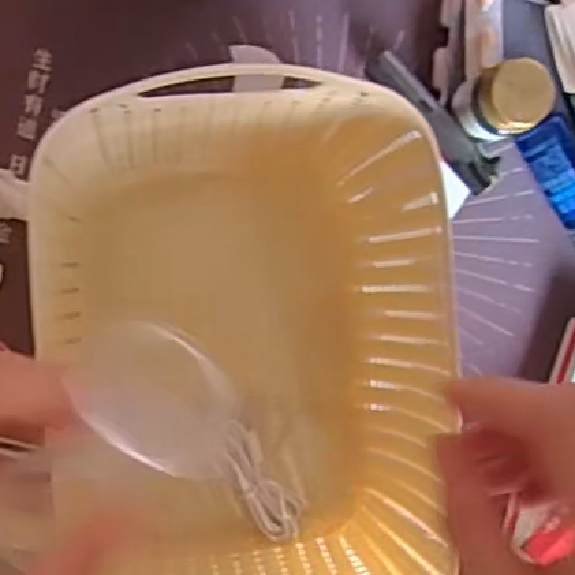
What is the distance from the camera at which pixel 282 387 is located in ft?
1.274

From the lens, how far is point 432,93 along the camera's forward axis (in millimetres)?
392

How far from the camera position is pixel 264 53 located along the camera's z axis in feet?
1.276

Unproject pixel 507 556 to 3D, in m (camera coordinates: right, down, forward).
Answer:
(0.061, 0.075, 0.230)

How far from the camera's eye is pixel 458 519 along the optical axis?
0.245 metres

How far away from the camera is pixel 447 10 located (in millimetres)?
398

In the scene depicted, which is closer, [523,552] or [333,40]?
[523,552]

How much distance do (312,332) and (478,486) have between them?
0.518 ft

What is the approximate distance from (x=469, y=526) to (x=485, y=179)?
19.9cm

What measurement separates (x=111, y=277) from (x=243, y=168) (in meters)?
0.077

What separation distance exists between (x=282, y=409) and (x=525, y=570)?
0.178 m

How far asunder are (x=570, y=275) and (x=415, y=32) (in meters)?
0.137

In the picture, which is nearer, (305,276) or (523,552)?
(523,552)

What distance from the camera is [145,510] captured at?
0.373 meters

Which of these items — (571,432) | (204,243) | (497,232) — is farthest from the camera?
(497,232)

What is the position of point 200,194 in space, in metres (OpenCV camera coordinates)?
(-0.039, -0.041, 0.375)

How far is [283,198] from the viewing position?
1.249ft

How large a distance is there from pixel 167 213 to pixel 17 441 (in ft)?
0.661

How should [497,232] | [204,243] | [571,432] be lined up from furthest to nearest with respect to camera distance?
[497,232]
[204,243]
[571,432]

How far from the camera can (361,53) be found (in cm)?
39.9

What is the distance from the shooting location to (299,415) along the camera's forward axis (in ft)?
1.279

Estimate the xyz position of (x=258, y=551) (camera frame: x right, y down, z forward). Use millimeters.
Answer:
(-13, 124, 380)
